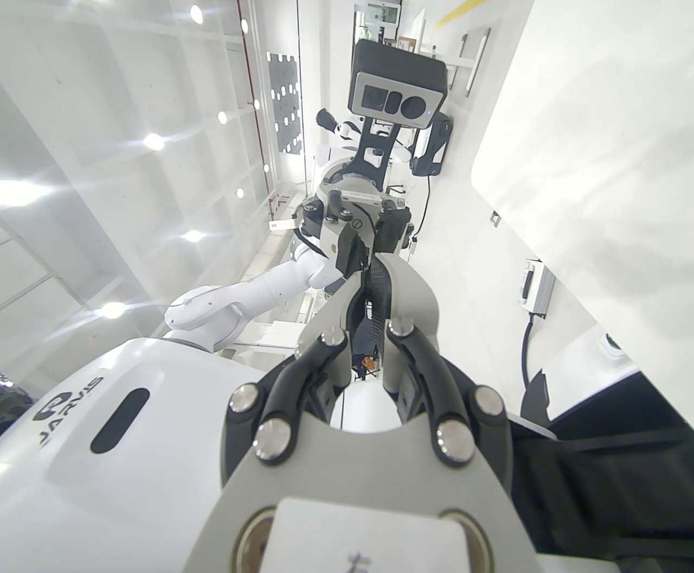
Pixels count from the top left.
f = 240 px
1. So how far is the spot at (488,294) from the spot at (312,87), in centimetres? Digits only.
754.1
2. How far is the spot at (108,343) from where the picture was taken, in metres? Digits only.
4.210
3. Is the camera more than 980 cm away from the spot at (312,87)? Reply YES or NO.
NO
